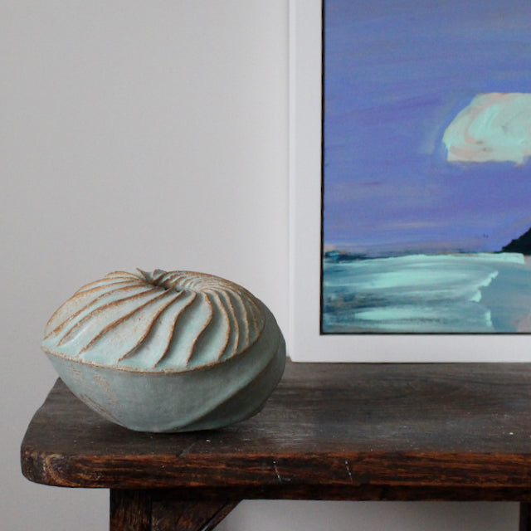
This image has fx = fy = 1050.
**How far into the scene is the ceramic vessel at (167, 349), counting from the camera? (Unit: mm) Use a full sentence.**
The ceramic vessel at (167, 349) is at a depth of 789 mm.

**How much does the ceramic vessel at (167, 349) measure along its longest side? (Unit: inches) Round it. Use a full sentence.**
The overall length of the ceramic vessel at (167, 349) works out to 7 in.

